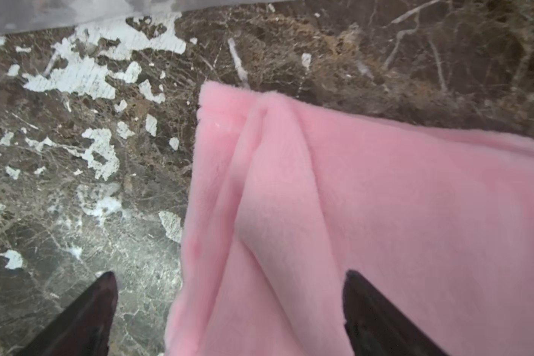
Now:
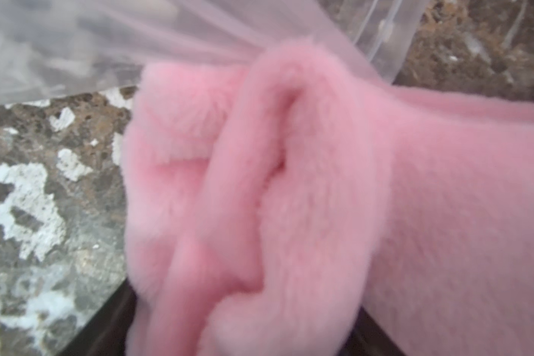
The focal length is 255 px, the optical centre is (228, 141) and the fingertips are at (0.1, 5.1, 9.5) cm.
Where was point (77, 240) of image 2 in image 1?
[125, 171]
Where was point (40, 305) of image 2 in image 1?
[103, 204]
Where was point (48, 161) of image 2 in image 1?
[112, 128]
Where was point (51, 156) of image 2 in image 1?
[114, 125]
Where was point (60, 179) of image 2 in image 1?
[117, 137]
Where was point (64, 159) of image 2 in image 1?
[120, 126]
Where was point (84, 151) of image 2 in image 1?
[131, 123]
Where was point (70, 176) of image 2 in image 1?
[123, 136]
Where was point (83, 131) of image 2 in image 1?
[131, 112]
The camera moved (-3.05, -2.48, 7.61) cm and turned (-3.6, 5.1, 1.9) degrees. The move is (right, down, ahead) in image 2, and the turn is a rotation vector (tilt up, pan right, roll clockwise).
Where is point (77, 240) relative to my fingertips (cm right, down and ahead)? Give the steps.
Match in image 1: (125, 171)
Lens distortion: small
With the camera's turn undone = (125, 171) rotated by (3.6, -5.1, -1.9) degrees = (99, 160)
Parallax in y = 160 - 240 = -80 px
Pixels from centre = 160 - 141 = 19 px
Depth = (focal length * move down - pixels from centre * move ahead) / parallax = (255 * (-2.48) - 19 * 7.61) / (-80) = (-632.4 - 144.59) / (-80) = -776.99 / (-80) = 9.7 cm
Right of the camera ~ -5.8 cm
Down from the camera ~ 3.5 cm
Offset = (right, down, depth) - fingertips = (-5.8, 3.5, 9.7) - (0.1, 5.1, 9.5) = (-5.9, -1.6, 0.2) cm
Would closing now pinch that exact spot? no
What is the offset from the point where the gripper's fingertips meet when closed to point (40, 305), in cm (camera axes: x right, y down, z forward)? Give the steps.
Match in image 1: (103, 204)
Lens distortion: small
With the camera's turn undone = (103, 204) rotated by (3.6, -5.1, -1.9) degrees = (78, 194)
Parallax in y = 194 - 305 = -111 px
Pixels from centre = 194 - 141 = 53 px
Depth = (focal length * move down - pixels from centre * move ahead) / parallax = (255 * (-2.48) - 53 * 7.61) / (-111) = (-632.4 - 403.33) / (-111) = -1035.73 / (-111) = 9.3 cm
Right of the camera ~ -6.9 cm
Down from the camera ~ 5.6 cm
Offset = (right, down, depth) - fingertips = (-6.9, 5.6, 9.3) - (0.1, 5.1, 9.5) = (-7.0, 0.5, -0.2) cm
Would closing now pinch that exact spot? no
